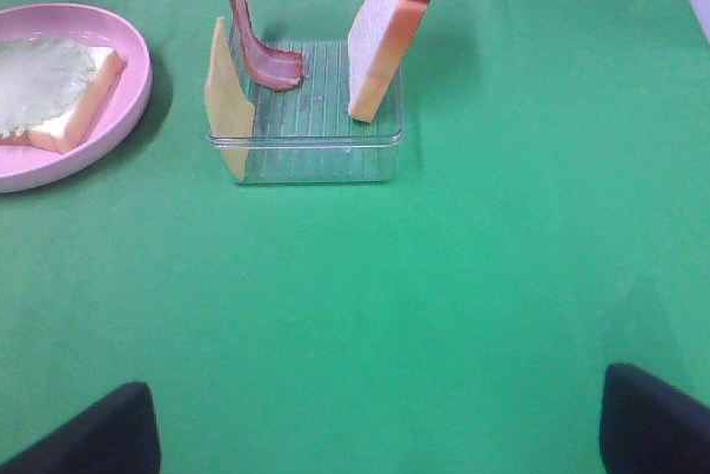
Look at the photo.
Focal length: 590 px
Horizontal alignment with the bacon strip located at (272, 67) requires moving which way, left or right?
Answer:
From what I can see, left.
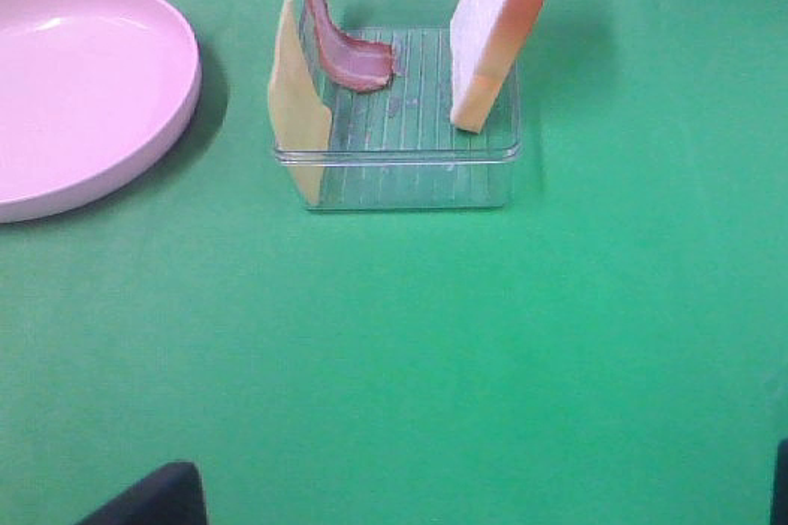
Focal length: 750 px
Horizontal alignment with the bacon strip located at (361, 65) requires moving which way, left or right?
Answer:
From what I can see, left.
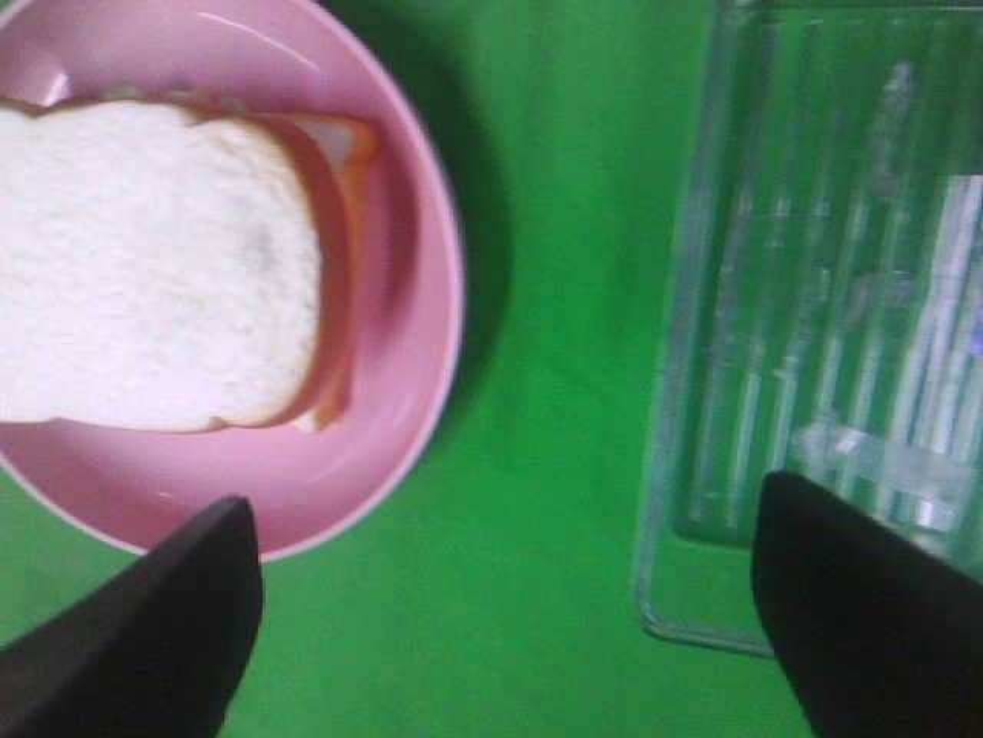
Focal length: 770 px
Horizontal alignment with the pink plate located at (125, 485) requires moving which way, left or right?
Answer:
From what I can see, left.
